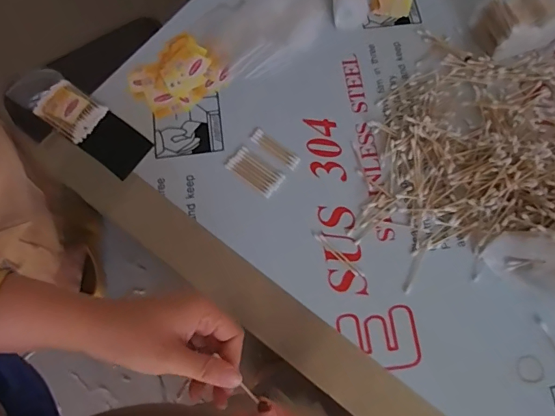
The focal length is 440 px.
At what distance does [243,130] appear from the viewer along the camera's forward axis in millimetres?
591

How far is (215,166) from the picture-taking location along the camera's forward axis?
57.4 centimetres

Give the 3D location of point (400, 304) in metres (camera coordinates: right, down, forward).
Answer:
(0.148, 0.116, 0.525)

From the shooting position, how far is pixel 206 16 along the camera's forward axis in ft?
2.098

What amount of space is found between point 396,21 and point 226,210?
38.3 centimetres

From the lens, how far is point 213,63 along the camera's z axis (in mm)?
618

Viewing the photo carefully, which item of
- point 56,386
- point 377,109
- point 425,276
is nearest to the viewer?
point 425,276

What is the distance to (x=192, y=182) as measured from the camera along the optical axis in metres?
0.568

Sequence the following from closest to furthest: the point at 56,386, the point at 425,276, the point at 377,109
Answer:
the point at 425,276
the point at 377,109
the point at 56,386

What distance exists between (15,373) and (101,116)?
0.327 metres

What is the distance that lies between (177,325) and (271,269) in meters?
0.220

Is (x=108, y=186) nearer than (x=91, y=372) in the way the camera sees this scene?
Yes

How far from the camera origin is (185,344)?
1.147 feet

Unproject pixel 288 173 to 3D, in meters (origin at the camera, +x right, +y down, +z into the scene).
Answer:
(0.015, -0.045, 0.571)

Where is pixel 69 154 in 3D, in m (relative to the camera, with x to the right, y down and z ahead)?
(-0.272, -0.070, 0.584)

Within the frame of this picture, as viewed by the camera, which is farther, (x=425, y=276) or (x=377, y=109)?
(x=377, y=109)

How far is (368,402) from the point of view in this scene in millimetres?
490

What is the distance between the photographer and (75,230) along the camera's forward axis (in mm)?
900

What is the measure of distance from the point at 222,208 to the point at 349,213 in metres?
0.161

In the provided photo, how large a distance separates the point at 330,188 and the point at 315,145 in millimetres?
64

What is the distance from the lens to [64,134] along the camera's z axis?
22.93 inches

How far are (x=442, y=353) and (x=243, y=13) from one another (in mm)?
537
